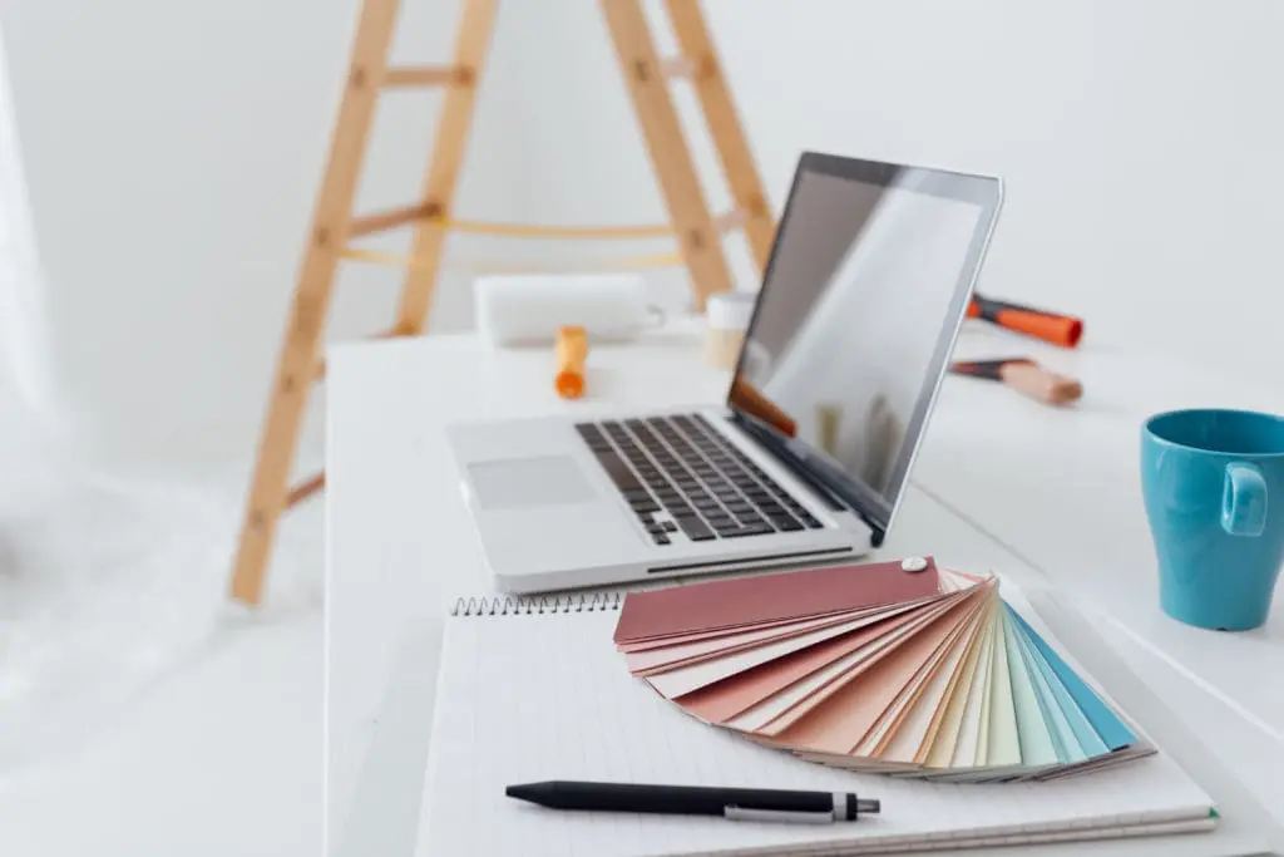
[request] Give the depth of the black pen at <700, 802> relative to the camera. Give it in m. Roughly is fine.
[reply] 0.76 m
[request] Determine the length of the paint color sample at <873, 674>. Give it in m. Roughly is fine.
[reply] 0.24 m
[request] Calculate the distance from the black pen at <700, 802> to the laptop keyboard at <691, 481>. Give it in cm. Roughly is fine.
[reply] 33 cm
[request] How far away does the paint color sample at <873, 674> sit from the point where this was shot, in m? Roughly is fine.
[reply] 0.83 m
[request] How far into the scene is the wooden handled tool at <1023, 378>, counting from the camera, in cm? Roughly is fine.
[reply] 127 cm
